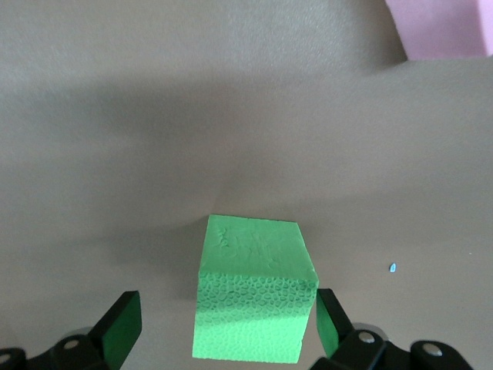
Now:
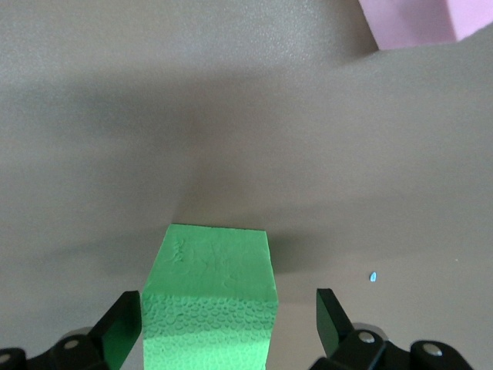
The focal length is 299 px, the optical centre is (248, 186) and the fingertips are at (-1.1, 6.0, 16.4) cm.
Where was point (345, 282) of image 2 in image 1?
[366, 272]
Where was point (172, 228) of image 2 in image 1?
[212, 218]
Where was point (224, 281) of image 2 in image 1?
[269, 263]
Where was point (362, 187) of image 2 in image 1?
[386, 183]
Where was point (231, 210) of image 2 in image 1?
[266, 203]
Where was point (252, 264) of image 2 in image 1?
[290, 250]
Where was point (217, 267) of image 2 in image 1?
[260, 251]
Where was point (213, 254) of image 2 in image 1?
[254, 241]
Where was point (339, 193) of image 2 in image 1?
[365, 188]
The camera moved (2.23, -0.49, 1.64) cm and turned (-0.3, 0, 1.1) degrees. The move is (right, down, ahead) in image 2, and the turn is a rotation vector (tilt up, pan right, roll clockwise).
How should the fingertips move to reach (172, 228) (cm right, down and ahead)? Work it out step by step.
Match in image 1: (212, 218)
Lens distortion: small
Corrected for the turn = (212, 218) rotated by (0.3, 0, -1.1) degrees = (213, 217)
Disparity in x = 213 - 172 = 41 px
Pixels from centre = 213 - 248 = -35 px
Depth = (focal length · move right - pixels from centre · move ahead) / disparity = (299 · 2.23 - (-35) · 1.64) / 41 = (666.77 - (-57.4)) / 41 = 724.17 / 41 = 17.7 cm
Right of the camera = (x - centre x) · depth / focal length = (172 - 248) · 17.7 / 299 = -4.5 cm
Down from the camera = (y - centre y) · depth / focal length = (228 - 186) · 17.7 / 299 = 2.5 cm
Offset = (right, down, depth) - fingertips = (-4.5, 2.5, 17.7) - (-1.1, 6.0, 16.4) = (-3.4, -3.5, 1.3) cm
Between the fingers? no
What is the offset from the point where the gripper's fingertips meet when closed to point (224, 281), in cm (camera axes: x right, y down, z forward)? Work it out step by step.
Match in image 1: (269, 263)
Lens distortion: small
Corrected for the turn = (269, 263) rotated by (0.3, 0, -1.1) degrees = (270, 261)
Disparity in x = 270 - 224 = 46 px
Pixels from centre = 270 - 248 = 22 px
Depth = (focal length · move right - pixels from centre · move ahead) / disparity = (299 · 2.23 - 22 · 1.64) / 46 = (666.77 - 36.08) / 46 = 630.69 / 46 = 13.7 cm
Right of the camera = (x - centre x) · depth / focal length = (224 - 248) · 13.7 / 299 = -1.1 cm
Down from the camera = (y - centre y) · depth / focal length = (281 - 186) · 13.7 / 299 = 4.4 cm
Offset = (right, down, depth) - fingertips = (-1.1, 4.4, 13.7) - (-1.1, 6.0, 16.4) = (0.0, -1.6, -2.7) cm
Between the fingers? no
